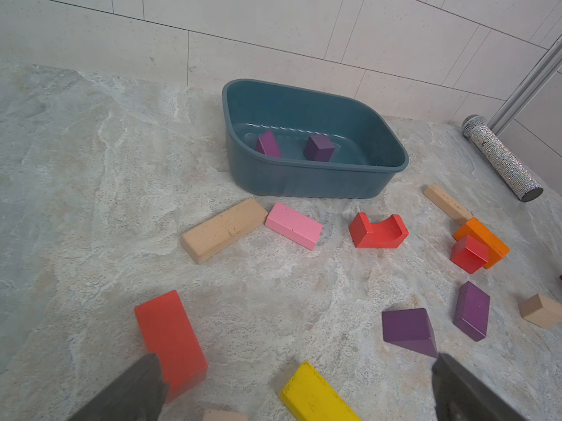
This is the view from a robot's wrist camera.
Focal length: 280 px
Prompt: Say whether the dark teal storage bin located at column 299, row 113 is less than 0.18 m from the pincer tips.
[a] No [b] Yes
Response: [a] No

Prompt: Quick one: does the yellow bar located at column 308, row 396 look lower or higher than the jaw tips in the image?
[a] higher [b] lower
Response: [b] lower

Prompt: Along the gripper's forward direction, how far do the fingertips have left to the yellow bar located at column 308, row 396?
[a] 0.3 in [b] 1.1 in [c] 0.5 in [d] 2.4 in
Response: [d] 2.4 in

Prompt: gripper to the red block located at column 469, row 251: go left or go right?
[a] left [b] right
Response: [b] right

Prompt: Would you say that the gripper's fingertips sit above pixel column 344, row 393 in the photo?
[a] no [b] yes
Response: [b] yes

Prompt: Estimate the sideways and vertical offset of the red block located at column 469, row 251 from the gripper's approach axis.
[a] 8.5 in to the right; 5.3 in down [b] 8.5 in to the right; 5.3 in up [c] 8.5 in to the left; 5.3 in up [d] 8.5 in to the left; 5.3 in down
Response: [a] 8.5 in to the right; 5.3 in down

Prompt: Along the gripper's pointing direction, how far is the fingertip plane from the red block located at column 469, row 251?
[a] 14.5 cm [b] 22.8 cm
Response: [b] 22.8 cm

